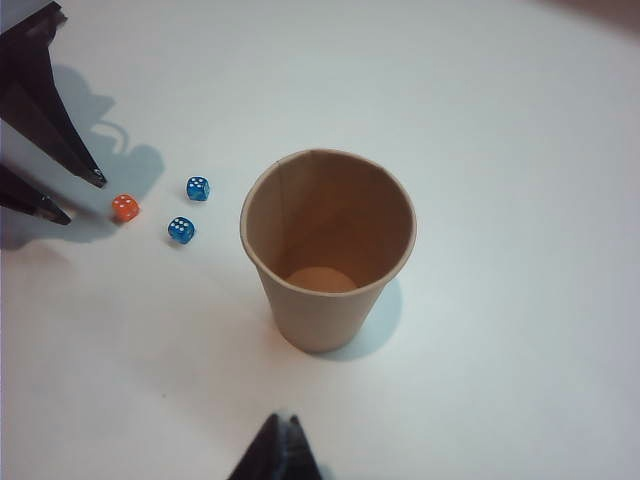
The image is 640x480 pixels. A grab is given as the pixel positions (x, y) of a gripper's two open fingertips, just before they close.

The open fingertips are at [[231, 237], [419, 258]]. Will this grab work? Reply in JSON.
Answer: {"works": true}

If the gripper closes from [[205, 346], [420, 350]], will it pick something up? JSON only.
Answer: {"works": false, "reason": "slips"}

